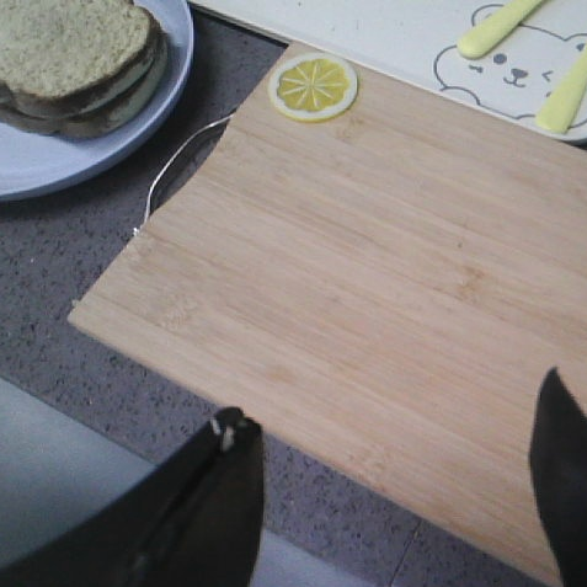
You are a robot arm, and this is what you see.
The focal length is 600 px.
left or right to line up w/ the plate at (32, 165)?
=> Left.
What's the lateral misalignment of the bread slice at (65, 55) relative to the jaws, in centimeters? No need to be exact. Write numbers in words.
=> Left by nineteen centimetres.
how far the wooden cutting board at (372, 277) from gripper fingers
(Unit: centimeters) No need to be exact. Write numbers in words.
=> Twenty-three centimetres.
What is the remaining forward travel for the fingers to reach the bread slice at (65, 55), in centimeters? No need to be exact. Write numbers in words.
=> Twenty-nine centimetres.
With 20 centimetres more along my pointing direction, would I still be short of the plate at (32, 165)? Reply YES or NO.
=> YES.
